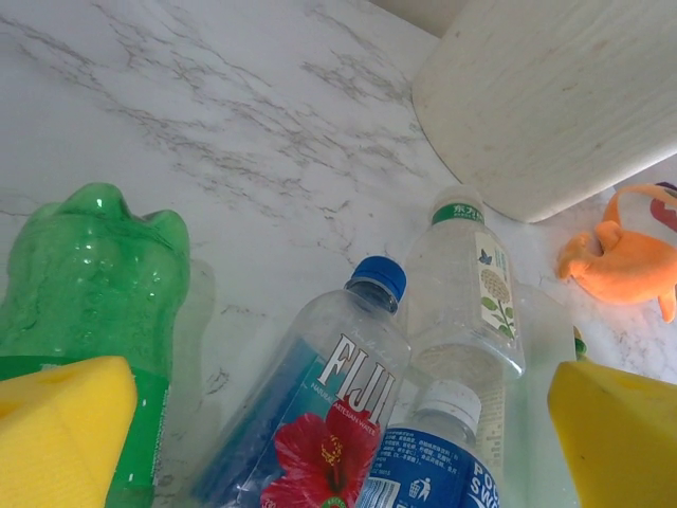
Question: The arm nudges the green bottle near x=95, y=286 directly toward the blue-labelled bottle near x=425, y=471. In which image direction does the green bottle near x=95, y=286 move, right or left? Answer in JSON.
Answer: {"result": "right"}

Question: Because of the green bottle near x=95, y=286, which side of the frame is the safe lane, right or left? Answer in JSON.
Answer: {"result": "right"}

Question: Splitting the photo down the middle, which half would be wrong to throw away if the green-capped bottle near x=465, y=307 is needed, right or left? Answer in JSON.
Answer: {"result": "right"}

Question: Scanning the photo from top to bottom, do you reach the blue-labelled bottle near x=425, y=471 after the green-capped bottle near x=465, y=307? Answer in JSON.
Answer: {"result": "yes"}

